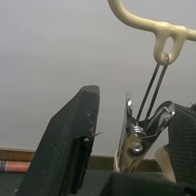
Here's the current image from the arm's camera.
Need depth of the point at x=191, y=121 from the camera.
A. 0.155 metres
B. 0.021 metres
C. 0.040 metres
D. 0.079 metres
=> D.
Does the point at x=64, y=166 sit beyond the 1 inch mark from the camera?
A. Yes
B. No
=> A.
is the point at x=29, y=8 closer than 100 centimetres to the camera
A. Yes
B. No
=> A.
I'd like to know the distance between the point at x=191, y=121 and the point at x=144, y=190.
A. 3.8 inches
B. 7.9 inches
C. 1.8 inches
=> C.
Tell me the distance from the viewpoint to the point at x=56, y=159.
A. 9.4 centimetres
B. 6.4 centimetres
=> B.
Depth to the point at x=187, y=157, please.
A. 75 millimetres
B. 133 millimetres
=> A.
